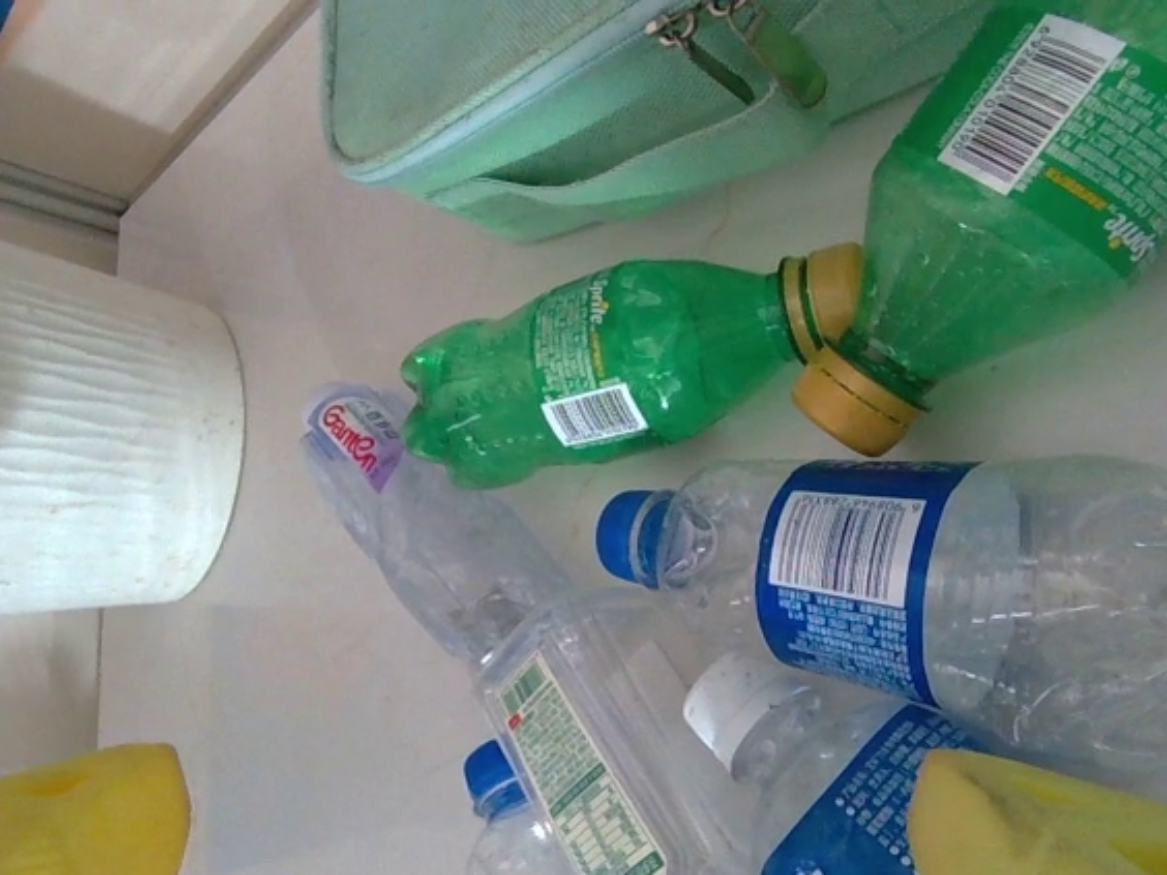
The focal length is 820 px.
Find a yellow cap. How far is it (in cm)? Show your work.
Pixel: (839, 398)
Opposite edges: (803, 373), (899, 438)
Apparent size = √((899 - 803)² + (438 - 373)²) = 116 px
Physical size ≈ 2.9 cm
Distance = focal length × physical size / apparent size = 820 × 2.9 / 116 = 20.5 cm
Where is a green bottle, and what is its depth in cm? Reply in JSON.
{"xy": [1041, 176], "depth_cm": 15.9}
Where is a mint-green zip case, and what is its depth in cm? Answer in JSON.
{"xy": [539, 118], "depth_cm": 24.2}
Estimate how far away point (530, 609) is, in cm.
27.6
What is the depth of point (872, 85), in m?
0.230
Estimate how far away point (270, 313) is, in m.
0.519
